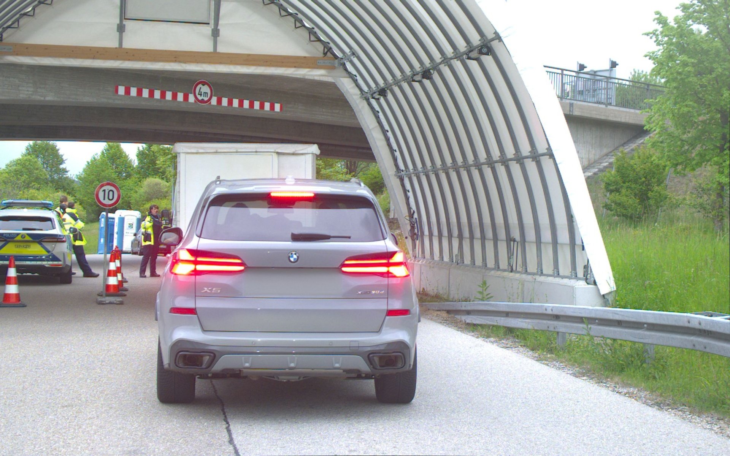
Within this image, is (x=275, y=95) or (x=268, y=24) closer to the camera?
(x=268, y=24)

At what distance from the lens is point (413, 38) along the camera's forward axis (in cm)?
2217

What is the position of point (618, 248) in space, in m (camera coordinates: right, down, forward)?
(4.20, 0.41, 21.36)

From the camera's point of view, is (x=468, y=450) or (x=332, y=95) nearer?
(x=468, y=450)

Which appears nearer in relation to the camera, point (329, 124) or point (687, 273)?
point (687, 273)

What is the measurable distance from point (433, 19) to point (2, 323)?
27.4 ft

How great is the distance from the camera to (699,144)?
28157 millimetres

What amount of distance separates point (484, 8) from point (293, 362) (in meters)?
10.6

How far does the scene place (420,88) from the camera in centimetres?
2389

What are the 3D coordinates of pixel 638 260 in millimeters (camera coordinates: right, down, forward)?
(4025, 544, 19018)

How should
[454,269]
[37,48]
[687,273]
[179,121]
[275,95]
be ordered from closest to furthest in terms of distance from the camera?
1. [687,273]
2. [454,269]
3. [37,48]
4. [275,95]
5. [179,121]

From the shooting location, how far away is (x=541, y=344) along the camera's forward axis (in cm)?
1462

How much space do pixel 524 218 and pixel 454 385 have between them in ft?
31.9

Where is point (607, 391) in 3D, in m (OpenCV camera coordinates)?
(2.11, 1.44, 11.20)

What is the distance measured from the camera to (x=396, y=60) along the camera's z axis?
2432 centimetres

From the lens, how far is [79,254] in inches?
1102

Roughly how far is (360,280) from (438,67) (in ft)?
43.9

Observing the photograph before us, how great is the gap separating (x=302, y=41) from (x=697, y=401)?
17299 millimetres

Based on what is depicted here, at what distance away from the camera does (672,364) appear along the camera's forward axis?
12347mm

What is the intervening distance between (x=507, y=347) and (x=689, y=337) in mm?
4202

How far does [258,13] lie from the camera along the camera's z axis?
2681cm

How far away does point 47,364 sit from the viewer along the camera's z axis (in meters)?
12.5

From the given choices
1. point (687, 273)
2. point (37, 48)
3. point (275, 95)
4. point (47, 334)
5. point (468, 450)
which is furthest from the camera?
point (275, 95)
